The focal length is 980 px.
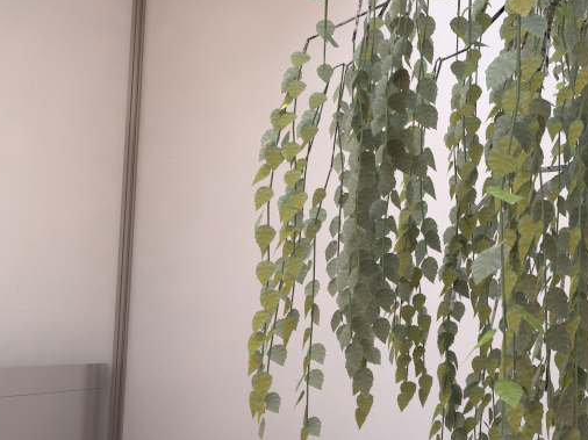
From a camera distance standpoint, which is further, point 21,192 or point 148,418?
point 148,418

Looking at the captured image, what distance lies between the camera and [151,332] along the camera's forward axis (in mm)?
4529

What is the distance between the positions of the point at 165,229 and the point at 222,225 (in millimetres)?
253

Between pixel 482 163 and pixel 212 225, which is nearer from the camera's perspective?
pixel 482 163

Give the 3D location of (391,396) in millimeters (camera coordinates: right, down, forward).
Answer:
(376, 695, 3993)

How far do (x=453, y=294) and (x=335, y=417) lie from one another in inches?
122

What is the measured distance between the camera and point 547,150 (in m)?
3.80

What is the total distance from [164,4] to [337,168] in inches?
147

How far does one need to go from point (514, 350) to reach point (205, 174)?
376 centimetres

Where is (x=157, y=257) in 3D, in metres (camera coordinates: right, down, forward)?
(-0.51, 0.15, 4.56)

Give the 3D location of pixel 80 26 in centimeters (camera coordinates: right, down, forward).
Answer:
(-78, -76, 442)

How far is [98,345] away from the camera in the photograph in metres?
4.44

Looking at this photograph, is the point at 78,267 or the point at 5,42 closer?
the point at 5,42

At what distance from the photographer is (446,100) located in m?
4.03

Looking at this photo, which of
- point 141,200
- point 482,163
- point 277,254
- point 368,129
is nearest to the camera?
point 368,129

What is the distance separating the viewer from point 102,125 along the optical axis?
4.51 metres

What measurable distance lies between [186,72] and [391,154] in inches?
149

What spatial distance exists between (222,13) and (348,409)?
5.80ft

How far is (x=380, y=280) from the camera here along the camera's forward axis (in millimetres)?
907

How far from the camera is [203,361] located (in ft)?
14.4

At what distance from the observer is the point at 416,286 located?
1189 mm

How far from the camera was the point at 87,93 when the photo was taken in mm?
4440

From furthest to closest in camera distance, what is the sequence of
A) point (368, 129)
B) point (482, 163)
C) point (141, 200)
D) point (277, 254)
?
1. point (141, 200)
2. point (277, 254)
3. point (482, 163)
4. point (368, 129)
